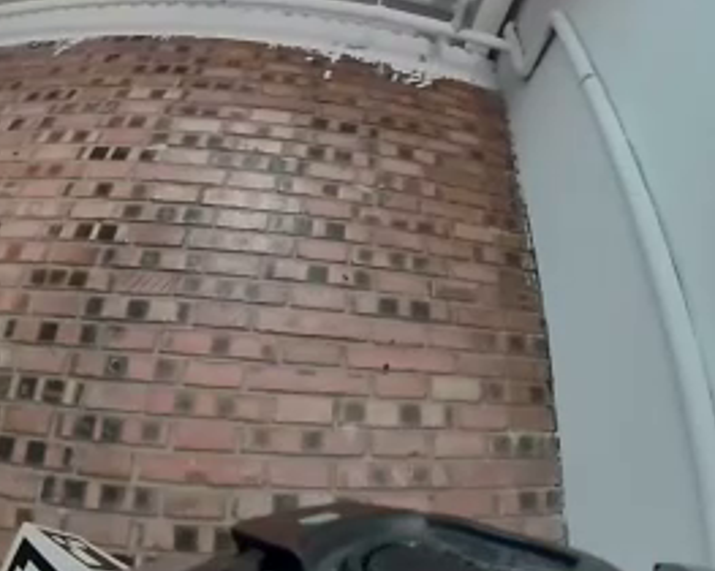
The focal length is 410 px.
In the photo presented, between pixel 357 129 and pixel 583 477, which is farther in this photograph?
pixel 357 129

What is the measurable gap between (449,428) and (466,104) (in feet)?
3.40

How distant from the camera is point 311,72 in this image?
1.26m

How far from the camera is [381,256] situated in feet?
3.09

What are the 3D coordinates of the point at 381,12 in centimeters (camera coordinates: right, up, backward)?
(4.7, 87.4, -124.5)

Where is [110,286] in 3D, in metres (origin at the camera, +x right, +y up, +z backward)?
(-0.515, 0.011, -0.833)

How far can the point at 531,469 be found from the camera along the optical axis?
728 mm

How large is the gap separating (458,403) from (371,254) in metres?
0.38

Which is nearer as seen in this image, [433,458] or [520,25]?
[433,458]

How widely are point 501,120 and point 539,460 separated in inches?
41.77

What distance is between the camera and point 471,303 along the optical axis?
0.91m

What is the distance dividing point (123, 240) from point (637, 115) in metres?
1.08

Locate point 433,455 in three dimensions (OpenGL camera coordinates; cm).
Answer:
(13.9, -32.2, -72.6)

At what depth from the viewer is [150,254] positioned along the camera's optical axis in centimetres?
88.0

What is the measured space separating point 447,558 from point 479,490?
72.2 centimetres

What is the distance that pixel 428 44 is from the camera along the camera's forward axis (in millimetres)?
1455

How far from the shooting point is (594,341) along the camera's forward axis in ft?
2.33

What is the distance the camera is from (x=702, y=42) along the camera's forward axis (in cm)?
50.2

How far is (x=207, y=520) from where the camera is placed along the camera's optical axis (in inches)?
24.91

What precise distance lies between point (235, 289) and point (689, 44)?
961 millimetres

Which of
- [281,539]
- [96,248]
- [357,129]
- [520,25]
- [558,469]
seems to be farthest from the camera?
[520,25]

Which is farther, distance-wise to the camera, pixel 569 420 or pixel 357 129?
pixel 357 129

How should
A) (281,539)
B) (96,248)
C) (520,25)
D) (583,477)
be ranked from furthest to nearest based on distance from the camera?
1. (520,25)
2. (96,248)
3. (583,477)
4. (281,539)
